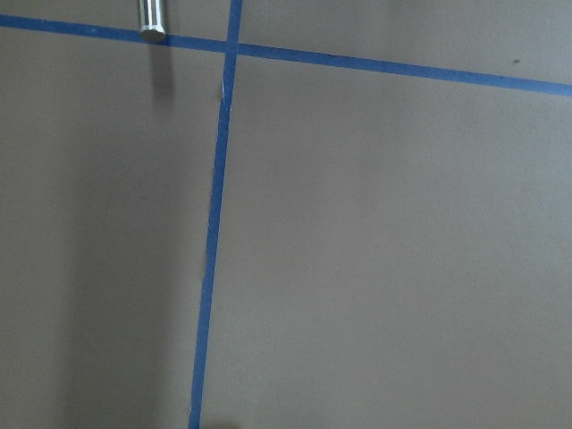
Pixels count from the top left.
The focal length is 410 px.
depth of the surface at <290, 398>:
38 cm
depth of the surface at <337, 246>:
38 cm
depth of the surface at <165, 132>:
36 cm
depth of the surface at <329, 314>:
38 cm
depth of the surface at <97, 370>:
36 cm
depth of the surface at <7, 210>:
35 cm
